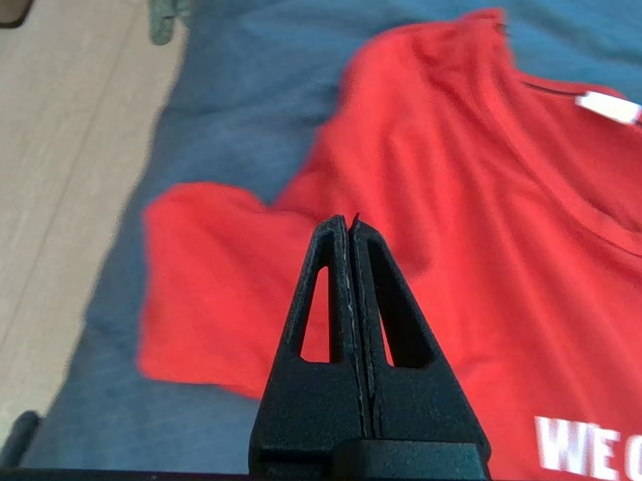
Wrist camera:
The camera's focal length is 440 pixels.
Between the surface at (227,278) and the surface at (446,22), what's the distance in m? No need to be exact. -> 0.19
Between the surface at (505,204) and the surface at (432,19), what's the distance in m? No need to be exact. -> 0.12
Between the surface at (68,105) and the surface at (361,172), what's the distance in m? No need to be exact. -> 0.86
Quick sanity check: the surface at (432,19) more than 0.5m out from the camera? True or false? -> false
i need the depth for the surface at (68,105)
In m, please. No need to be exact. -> 0.85
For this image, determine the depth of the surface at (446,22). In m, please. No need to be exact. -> 0.25
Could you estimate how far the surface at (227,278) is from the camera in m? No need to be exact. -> 0.20
